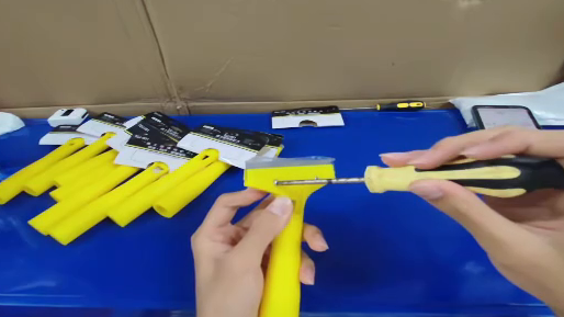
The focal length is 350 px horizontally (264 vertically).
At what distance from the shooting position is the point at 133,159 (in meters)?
0.44

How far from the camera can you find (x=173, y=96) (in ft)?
1.90

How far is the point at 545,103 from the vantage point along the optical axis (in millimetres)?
542

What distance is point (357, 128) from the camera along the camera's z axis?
55.6 cm

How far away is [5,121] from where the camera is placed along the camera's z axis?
583 millimetres

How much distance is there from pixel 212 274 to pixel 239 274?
0.084ft

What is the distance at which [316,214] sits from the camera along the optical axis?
461mm

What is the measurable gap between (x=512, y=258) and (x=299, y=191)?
0.483ft

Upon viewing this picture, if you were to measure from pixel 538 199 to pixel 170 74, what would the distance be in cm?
50.8

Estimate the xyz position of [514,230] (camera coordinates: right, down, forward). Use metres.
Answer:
(0.119, 0.047, 0.194)

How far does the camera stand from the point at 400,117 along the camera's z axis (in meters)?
0.59

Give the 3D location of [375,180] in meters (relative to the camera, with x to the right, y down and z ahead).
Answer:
(0.058, 0.017, 0.227)

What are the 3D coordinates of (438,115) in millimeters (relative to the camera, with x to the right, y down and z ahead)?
(270, -102, 609)

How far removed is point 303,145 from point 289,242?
262 millimetres

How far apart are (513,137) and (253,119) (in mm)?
503

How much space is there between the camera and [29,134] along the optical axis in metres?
0.60

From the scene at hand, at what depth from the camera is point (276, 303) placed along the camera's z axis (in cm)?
27.5
